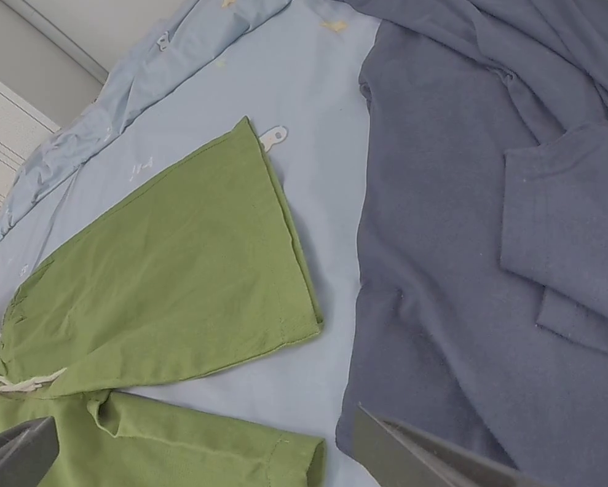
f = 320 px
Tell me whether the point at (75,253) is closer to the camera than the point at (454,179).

No.

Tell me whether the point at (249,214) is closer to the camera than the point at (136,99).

Yes.

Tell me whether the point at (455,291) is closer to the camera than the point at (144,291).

Yes.

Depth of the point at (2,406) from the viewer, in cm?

23.9

